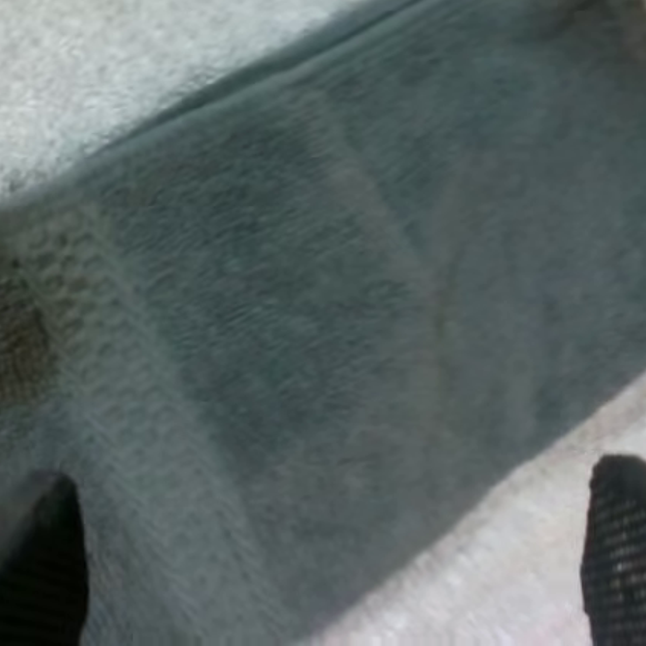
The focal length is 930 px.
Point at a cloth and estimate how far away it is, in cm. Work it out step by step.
Position in the image: (298, 316)
Edges: (189, 101), (409, 558)
Apparent size = sqrt((409 - 189)**2 + (558 - 101)**2) = 507 px
Actual size ~ 14.0 cm
Distance = focal length * actual size / apparent size = 930 * 14.0 / 507 = 25.7 cm
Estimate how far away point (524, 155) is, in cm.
29.4
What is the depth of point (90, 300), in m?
0.22
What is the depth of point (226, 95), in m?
0.24
